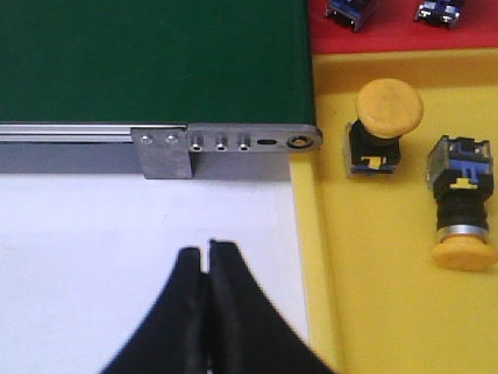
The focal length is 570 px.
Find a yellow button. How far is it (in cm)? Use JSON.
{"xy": [389, 106], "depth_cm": 33.1}
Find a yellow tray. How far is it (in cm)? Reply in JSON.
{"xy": [448, 347], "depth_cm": 33.8}
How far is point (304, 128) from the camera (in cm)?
33.6
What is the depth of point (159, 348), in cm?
7.6
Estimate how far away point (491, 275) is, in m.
0.357
